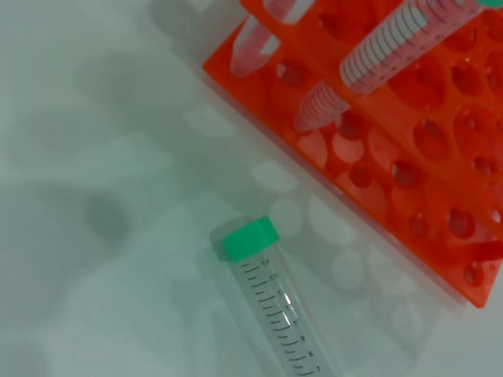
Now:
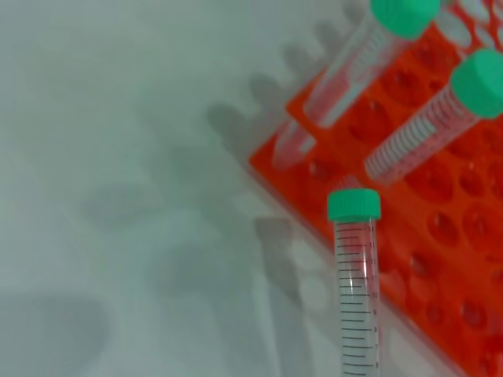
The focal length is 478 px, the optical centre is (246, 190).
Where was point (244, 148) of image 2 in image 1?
[198, 50]
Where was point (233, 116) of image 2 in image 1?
[182, 10]
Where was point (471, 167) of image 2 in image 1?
[468, 62]
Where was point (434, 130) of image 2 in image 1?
[424, 24]
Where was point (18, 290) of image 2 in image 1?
out of view
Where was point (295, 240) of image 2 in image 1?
[264, 158]
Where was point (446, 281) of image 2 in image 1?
[431, 189]
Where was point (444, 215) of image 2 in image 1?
[433, 122]
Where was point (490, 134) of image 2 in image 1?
[489, 17]
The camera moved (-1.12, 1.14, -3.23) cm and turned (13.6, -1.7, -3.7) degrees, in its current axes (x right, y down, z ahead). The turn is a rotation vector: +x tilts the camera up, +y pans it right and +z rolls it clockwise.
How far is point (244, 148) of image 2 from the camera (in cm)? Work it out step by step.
Match in image 1: (198, 50)
Lens distortion: small
Without the rotation = (198, 50) rotated by (-13.6, 1.7, 3.7) degrees = (219, 165)
Disparity in x = 219 − 244 = -25 px
Pixels from centre = 219 − 246 = -27 px
Depth = (focal length × move right − pixels from centre × move ahead) / disparity = (478 × (-1.12) − (-27) × (-3.23)) / (-25) = (-535.36 − 87.21) / (-25) = -622.57 / (-25) = 24.9 cm
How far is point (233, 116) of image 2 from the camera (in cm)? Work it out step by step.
Match in image 1: (182, 10)
Lens distortion: small
Without the rotation = (182, 10) rotated by (-13.6, 1.7, 3.7) degrees = (207, 128)
Disparity in x = 207 − 233 = -26 px
Pixels from centre = 207 − 246 = -39 px
Depth = (focal length × move right − pixels from centre × move ahead) / disparity = (478 × (-1.12) − (-39) × (-3.23)) / (-26) = (-535.36 − 125.97) / (-26) = -661.33 / (-26) = 25.4 cm
